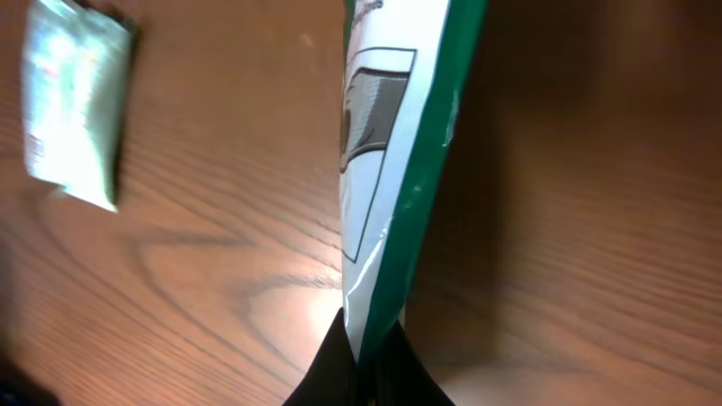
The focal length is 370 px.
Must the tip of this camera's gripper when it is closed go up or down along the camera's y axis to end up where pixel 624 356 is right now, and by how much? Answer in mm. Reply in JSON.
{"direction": "down", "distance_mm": 40}

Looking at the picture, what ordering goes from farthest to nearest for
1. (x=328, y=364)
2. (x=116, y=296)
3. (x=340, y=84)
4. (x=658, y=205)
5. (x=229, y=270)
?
(x=116, y=296) → (x=229, y=270) → (x=340, y=84) → (x=658, y=205) → (x=328, y=364)

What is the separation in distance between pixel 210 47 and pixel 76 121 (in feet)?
0.328

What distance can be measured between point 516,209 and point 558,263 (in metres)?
0.033

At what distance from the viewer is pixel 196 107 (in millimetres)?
238

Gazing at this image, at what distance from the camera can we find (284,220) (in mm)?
225

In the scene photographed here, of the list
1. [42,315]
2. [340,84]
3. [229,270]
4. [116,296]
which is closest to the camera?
[340,84]

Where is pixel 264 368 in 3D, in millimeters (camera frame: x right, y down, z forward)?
(-61, 109, 238)

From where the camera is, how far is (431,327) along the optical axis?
0.202m

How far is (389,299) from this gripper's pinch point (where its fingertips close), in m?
0.036

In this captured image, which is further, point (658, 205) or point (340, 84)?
point (340, 84)

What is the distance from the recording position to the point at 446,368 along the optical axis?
7.90 inches

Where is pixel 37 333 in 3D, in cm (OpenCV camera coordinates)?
(-27.1, 11.2, 30.8)

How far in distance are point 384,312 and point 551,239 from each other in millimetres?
145

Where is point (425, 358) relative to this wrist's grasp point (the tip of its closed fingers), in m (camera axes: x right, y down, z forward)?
(0.038, 0.053, 0.109)

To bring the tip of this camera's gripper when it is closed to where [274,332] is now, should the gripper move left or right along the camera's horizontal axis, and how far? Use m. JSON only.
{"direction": "left", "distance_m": 0.053}

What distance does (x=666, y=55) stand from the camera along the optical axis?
15.9cm

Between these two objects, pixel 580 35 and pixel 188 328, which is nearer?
pixel 580 35

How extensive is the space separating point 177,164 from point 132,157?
4.1 cm

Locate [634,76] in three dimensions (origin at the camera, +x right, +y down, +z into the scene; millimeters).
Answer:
(125, -57, 163)

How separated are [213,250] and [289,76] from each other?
12.4 centimetres

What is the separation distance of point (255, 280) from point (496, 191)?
0.155 meters

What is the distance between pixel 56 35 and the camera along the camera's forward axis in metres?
0.238

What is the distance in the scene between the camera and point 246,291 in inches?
9.36

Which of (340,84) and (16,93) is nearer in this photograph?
(340,84)

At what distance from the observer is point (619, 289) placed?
17.2 cm

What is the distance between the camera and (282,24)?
21.5cm
